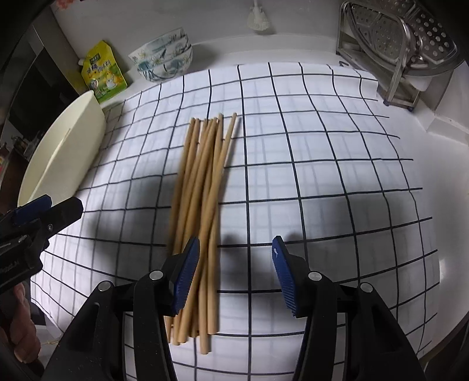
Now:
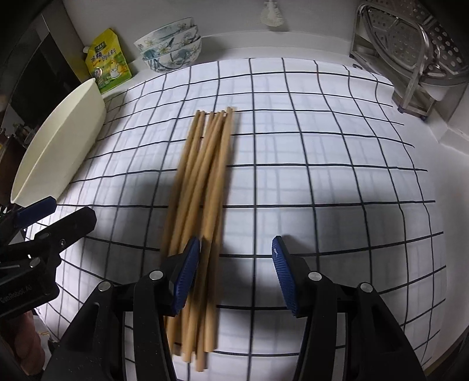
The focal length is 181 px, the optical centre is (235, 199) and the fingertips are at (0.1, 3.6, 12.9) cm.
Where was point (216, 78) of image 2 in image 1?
[208, 85]
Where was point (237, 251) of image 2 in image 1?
[233, 242]
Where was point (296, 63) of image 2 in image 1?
[282, 67]
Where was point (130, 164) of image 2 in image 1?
[134, 170]
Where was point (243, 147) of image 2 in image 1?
[235, 150]
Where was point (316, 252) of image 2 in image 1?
[303, 240]
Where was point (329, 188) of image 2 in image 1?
[314, 182]
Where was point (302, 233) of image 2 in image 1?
[290, 223]
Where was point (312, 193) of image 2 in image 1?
[298, 188]
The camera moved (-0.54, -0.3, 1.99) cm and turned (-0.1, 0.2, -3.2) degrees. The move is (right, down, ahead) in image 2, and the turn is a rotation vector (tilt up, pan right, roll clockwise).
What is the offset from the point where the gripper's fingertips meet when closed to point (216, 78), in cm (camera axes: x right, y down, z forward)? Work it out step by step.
Match in image 1: (208, 85)
Lens distortion: too large to triangulate
Depth by eye ≈ 21.8 cm
Right of the camera ≈ -2.8 cm
Down from the camera ≈ -17.7 cm
From the fingertips = (right, down, depth) − fingertips = (-2.8, -17.7, 21.8) − (0.1, 3.6, 12.9) = (-2.9, -21.3, 8.9) cm
Would the fingertips close on that exact spot? no
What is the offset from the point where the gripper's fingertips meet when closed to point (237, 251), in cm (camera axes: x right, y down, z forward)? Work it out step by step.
Match in image 1: (233, 242)
Lens distortion: small
Corrected for the turn = (233, 242) rotated by (0.1, -0.2, 3.2) degrees = (230, 241)
Shift in y = 241 − 251 = -10 px
Pixels from centre = 241 − 199 = 42 px
Depth = (focal length × move down − pixels from centre × move ahead) ÷ shift = (181 × (-0.3) − 42 × 1.99) ÷ (-10) = (-54.3 − 83.58) ÷ (-10) = -137.88 ÷ (-10) = 13.8 cm
Right of the camera = (x − centre x) × depth ÷ focal length = (237 − 235) × 13.8 ÷ 181 = 0.2 cm
Down from the camera = (y − centre y) × depth ÷ focal length = (251 − 199) × 13.8 ÷ 181 = 4.0 cm
From the fingertips = (right, down, depth) − fingertips = (0.2, 4.0, 13.8) − (0.1, 3.6, 12.9) = (0.1, 0.4, 0.9) cm
Would the fingertips close on that exact spot? maybe
